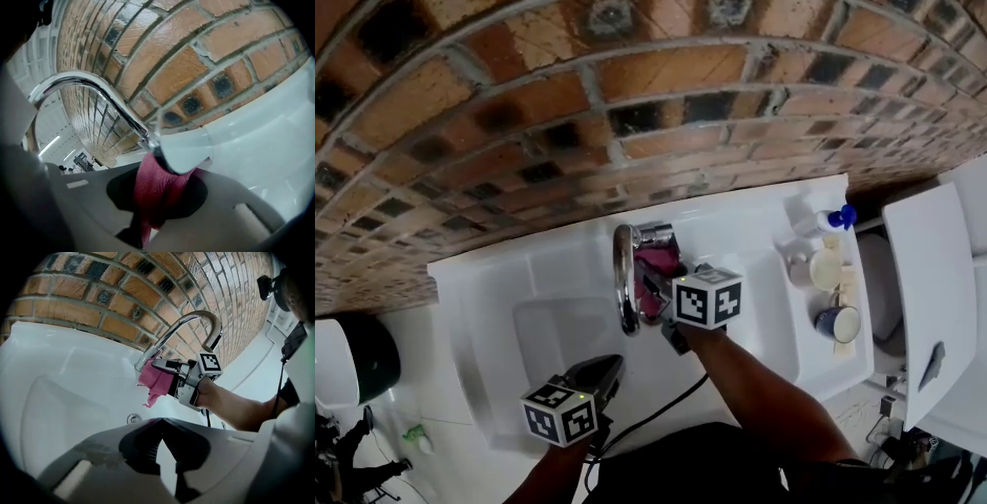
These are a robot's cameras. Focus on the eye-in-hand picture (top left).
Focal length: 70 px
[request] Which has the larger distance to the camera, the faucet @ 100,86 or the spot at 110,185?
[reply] The faucet @ 100,86
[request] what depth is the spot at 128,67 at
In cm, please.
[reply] 13.0 cm
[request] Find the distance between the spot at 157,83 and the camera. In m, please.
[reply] 0.131 m
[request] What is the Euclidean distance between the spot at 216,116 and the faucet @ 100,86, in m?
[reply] 0.197 m
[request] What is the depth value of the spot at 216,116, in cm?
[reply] 11.8 cm
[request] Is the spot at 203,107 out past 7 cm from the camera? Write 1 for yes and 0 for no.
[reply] 1
